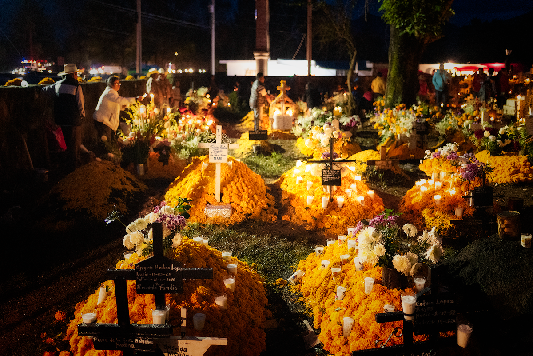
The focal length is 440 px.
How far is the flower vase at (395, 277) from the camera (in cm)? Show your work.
Edges: (381, 277), (407, 277)
Real size ≈ 22.5 cm
Apparent size = 407 - 381 = 26 px
Depth = focal length · real size / apparent size = 440 · 22.5 / 26 = 380.8 cm
